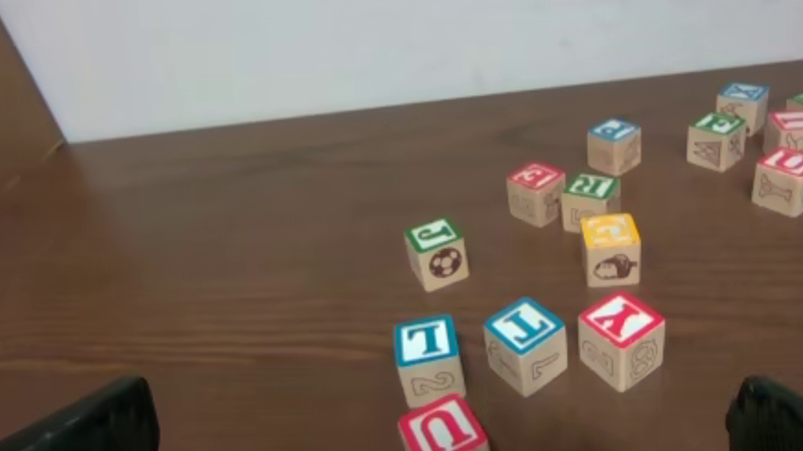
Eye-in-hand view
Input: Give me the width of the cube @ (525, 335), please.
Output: 41 mm
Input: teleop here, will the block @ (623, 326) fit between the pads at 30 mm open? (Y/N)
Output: N
